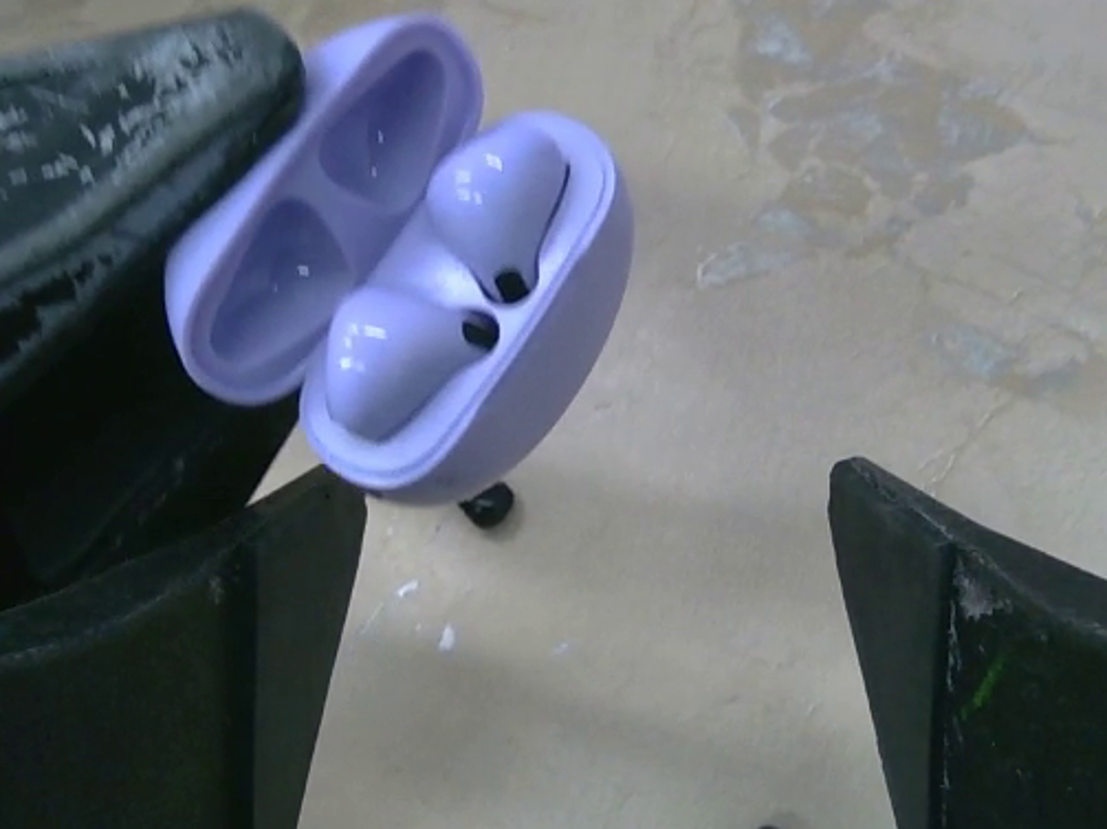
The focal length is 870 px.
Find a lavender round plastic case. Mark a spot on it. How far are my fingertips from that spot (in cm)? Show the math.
Where the fingertips would meet: pixel (595, 479), depth ≈ 15.0 cm
Lavender round plastic case: pixel (326, 220), depth ≈ 9.3 cm
Forward = object depth - fingertip depth = 9.3 - 15.0 = -5.7 cm
Right of the fingertips ≈ -2.9 cm
Down from the fingertips ≈ -3.4 cm
Total distance = sqrt(forward^2 + right^2 + down^2) = sqrt((-5.7)^2 + (-2.9)^2 + (-3.4)^2) = 7.2 cm
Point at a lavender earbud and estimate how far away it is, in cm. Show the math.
Position in the image: (496, 190)
Opposite edges: (471, 270), (515, 123)
Apparent size = sqrt((515 - 471)^2 + (270 - 123)^2) = 153 px
True size ≈ 1.7 cm
Depth = focal length * true size / apparent size = 870 * 1.7 / 153 = 9.7 cm
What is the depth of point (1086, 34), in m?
0.283
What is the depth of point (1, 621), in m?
0.081
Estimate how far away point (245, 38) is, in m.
0.084
